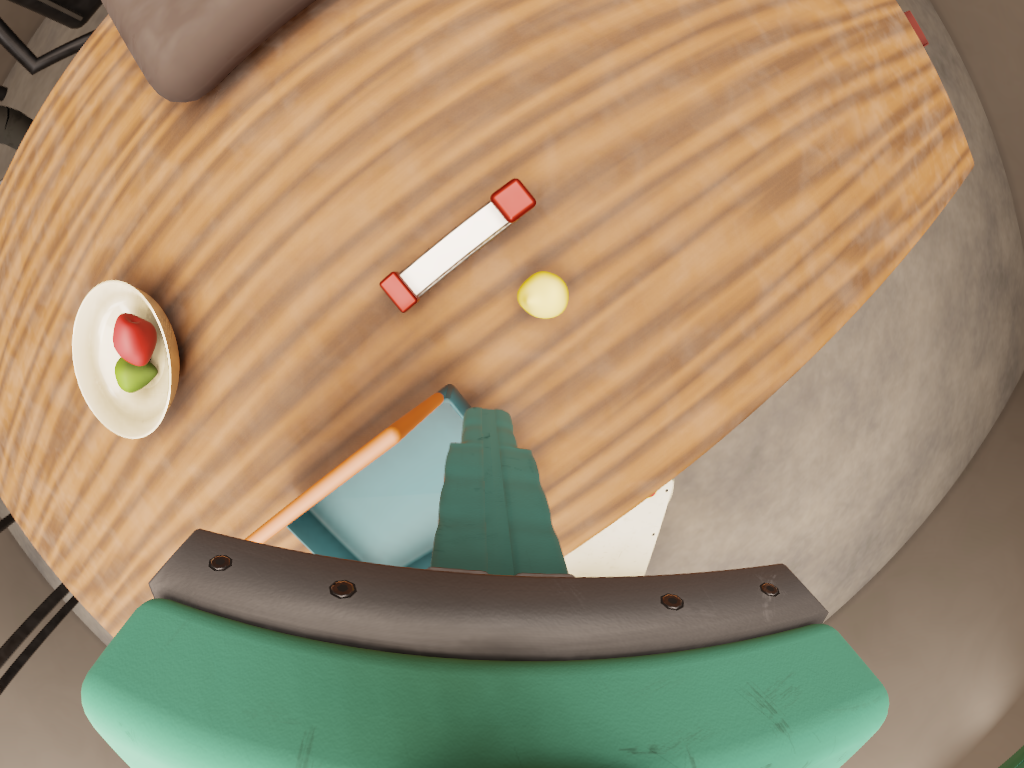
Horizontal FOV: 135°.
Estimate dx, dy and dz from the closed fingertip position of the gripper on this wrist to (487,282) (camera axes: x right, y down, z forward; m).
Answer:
(-0.009, -0.114, 0.176)

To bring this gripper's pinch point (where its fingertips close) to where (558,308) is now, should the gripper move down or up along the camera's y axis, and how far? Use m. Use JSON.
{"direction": "up", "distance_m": 0.086}

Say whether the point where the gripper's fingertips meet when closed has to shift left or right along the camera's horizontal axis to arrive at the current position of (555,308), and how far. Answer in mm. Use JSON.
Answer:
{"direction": "right", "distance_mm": 49}

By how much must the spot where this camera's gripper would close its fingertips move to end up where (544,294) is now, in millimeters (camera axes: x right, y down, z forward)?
(39, -96, 144)

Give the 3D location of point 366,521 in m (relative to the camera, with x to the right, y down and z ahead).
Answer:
(-0.157, 0.148, 0.434)

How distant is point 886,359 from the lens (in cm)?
131.4

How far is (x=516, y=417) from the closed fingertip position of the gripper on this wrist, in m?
0.213

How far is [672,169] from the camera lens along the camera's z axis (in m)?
0.365

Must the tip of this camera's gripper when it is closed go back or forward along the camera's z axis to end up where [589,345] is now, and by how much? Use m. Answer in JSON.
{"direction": "forward", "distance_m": 0.199}

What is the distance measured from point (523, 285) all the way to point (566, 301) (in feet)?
0.128

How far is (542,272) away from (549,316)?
3.8cm

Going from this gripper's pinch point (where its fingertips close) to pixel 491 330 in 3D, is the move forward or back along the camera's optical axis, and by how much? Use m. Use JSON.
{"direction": "forward", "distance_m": 0.188}

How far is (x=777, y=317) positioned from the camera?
412mm

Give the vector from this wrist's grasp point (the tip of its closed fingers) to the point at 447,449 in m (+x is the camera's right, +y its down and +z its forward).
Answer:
(-0.050, 0.041, 0.212)

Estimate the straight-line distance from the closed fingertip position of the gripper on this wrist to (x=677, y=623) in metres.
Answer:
0.150

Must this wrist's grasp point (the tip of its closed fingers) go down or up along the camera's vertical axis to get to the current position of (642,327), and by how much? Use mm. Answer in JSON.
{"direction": "up", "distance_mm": 77}

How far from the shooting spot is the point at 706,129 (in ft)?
1.165

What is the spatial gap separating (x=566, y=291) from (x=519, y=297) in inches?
1.61

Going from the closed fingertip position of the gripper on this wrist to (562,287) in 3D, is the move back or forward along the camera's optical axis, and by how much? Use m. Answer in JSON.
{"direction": "forward", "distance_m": 0.143}

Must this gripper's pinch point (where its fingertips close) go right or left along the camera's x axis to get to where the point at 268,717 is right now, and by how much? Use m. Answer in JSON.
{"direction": "left", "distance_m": 0.017}
